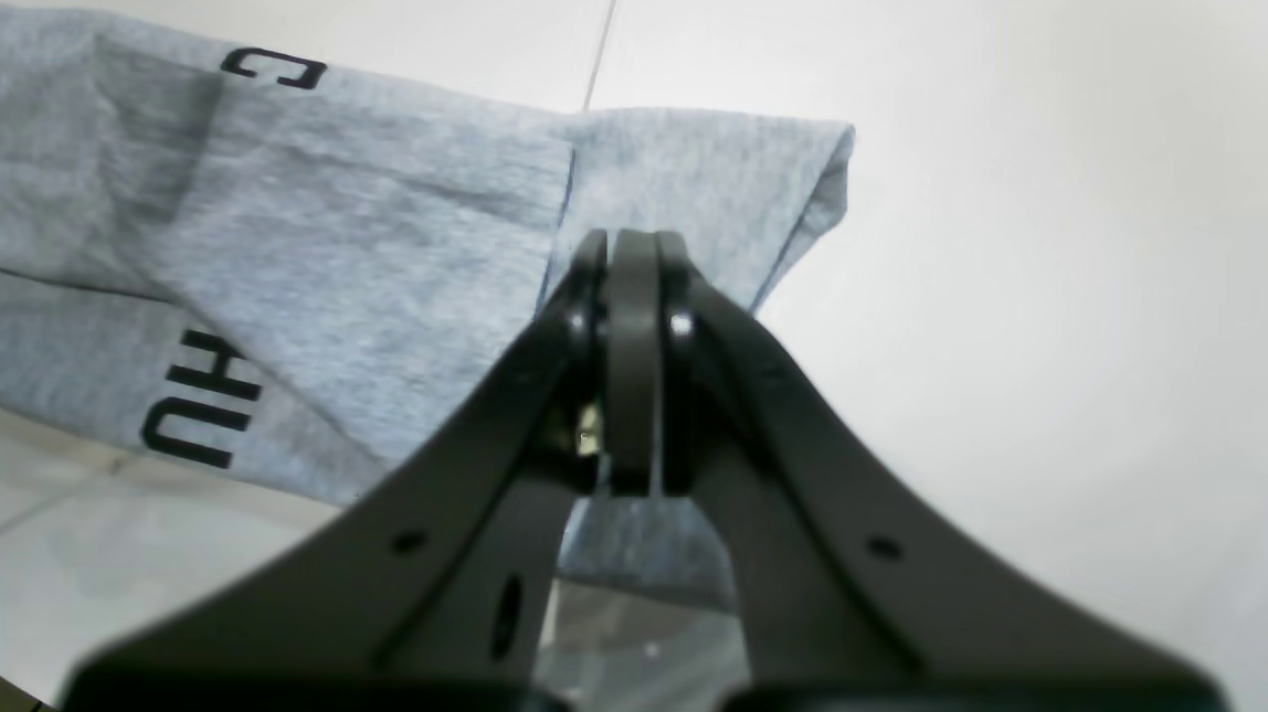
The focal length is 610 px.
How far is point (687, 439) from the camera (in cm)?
9.5
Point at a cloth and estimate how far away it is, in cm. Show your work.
Location: (256, 231)
Endpoints: (331, 501), (394, 78)
Size in pixels = √((394 - 331)² + (501 - 78)²) = 428 px
True size ≈ 15.6 cm
Depth = focal length · true size / size in pixels = 610 · 15.6 / 428 = 22.2 cm
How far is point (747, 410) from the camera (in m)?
0.08
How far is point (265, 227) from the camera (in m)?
0.22
